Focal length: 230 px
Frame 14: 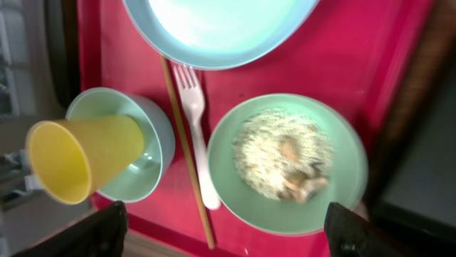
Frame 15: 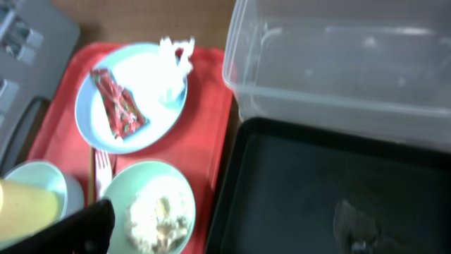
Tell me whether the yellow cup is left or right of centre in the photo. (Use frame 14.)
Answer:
left
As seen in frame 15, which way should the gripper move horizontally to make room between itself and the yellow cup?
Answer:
right
